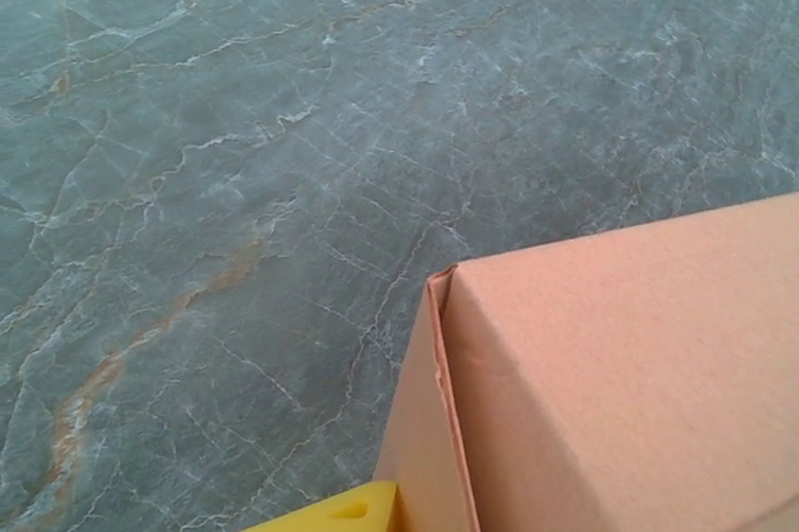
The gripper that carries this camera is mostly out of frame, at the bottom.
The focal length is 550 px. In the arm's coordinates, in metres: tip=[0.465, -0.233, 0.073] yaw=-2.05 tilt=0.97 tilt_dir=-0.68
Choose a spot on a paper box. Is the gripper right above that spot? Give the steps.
Paper box: pixel (650, 390)
Spot straight below the gripper: (442, 507)
Gap right in the picture: about 0.010 m
Gap up in the picture: about 0.006 m
Picture right, in the arm's axes = (cos(yaw), sin(yaw)) = (cos(-2.05), sin(-2.05)) = (-0.461, -0.887)
Picture up, in the arm's axes = (-sin(yaw), cos(yaw)) = (0.887, -0.461)
Move = gap right * picture right + gap up * picture up = 0.010 * (-0.461, -0.887) + 0.006 * (0.887, -0.461) = (0.001, -0.012) m
Goal = tip + move = (0.465, -0.233) + (0.001, -0.012) = (0.466, -0.245) m
Distance to move = sqrt(0.001^2 + (-0.012)^2) = 0.012 m
Lined up (within 0.02 m)? 0.012 < 0.02, so yes
